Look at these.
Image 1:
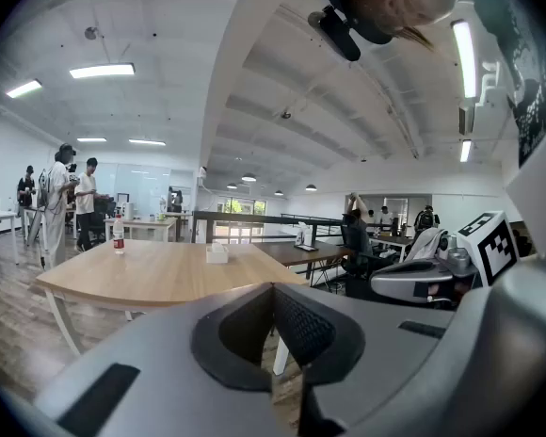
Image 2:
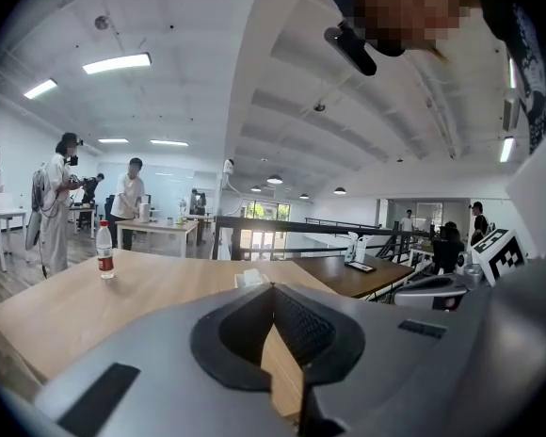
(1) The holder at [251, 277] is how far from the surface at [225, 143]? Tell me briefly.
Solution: Approximately 7.8 feet.
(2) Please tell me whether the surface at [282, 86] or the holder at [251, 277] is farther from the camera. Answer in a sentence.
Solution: The surface at [282, 86], it's more distant.
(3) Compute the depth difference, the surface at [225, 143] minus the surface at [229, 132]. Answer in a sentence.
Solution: The gap is 1.2 feet.
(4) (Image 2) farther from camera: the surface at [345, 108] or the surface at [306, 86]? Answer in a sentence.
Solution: The surface at [345, 108] is further away.
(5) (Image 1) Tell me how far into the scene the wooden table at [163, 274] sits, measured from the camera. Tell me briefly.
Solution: 1.7 feet.
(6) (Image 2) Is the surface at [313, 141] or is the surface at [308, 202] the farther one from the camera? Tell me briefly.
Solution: Probably the surface at [308, 202].
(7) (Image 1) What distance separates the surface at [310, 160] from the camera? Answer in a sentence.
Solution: The camera is 18.0 feet from the surface at [310, 160].
